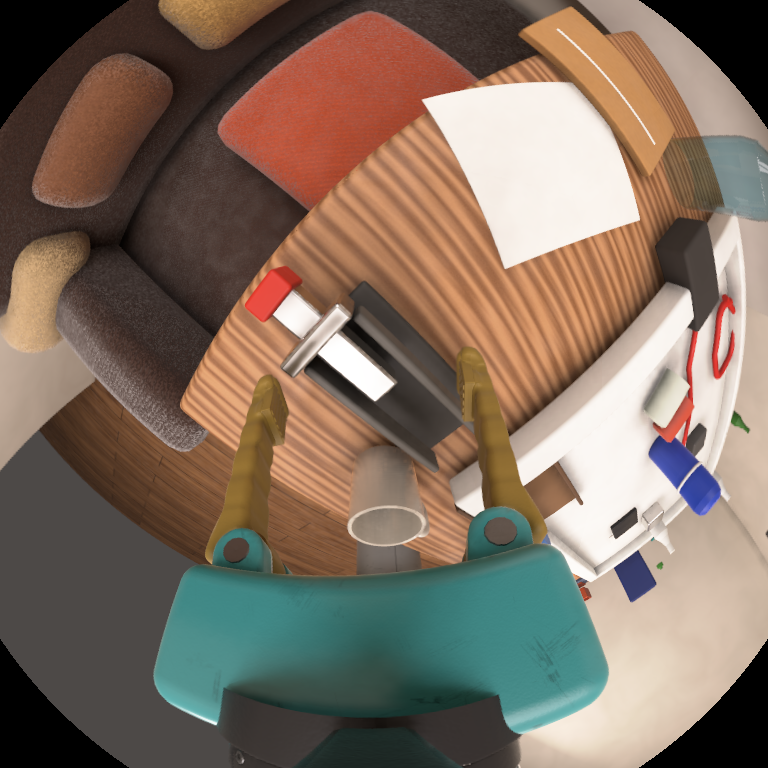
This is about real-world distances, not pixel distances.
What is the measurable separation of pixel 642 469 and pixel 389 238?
654mm

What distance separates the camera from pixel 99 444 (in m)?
1.26

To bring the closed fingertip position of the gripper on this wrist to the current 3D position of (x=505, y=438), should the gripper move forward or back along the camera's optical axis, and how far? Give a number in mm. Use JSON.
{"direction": "back", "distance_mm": 77}

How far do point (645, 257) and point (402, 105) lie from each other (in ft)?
1.48

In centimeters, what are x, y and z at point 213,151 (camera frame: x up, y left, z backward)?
(55.5, 40.7, -40.6)

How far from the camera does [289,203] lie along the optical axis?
0.50m

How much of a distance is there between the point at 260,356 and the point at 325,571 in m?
2.37

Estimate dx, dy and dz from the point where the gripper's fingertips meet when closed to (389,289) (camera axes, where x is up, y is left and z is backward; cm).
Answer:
(8.3, -1.5, -6.1)

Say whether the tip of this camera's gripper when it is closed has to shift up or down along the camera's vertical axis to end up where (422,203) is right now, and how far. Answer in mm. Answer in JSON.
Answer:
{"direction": "up", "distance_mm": 153}

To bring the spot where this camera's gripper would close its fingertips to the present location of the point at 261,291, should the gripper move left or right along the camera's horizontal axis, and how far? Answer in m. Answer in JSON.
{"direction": "left", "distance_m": 0.070}

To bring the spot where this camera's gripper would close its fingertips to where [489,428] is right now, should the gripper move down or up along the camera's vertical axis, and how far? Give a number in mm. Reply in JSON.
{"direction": "down", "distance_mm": 19}

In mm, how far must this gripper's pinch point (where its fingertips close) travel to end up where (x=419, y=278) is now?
116

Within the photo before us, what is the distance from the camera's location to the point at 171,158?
388mm

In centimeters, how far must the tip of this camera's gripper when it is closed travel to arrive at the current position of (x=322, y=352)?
4.4

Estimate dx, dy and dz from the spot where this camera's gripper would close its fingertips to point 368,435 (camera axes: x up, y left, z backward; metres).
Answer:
(-0.059, 0.008, -0.136)

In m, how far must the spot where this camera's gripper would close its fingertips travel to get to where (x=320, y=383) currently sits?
0.05

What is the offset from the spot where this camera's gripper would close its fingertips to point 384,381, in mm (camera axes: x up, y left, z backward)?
(1, -10, -32)

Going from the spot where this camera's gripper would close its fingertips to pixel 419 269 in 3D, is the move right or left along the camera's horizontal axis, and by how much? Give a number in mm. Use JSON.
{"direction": "right", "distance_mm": 41}

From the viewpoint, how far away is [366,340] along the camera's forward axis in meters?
0.24

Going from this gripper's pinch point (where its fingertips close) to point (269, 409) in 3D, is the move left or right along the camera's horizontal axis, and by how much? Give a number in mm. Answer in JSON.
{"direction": "left", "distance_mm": 51}
